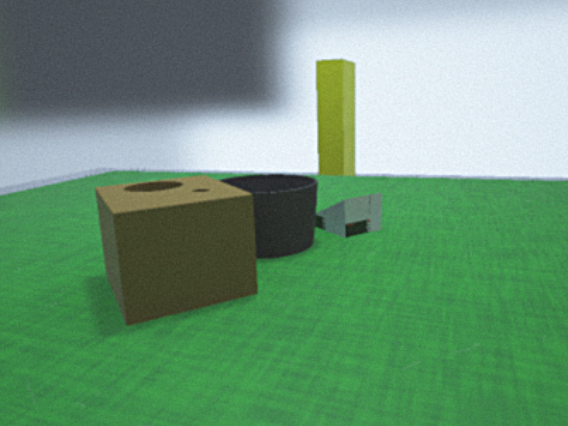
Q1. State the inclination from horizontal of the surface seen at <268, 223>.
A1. ~85 deg

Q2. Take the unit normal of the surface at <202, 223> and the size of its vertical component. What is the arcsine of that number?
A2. ~0 deg

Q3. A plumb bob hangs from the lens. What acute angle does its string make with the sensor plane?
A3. ~14 deg

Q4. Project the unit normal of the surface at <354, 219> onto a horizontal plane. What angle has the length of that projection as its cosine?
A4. ~0 deg

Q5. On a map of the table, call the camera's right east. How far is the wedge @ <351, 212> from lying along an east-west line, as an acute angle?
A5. ~59 deg

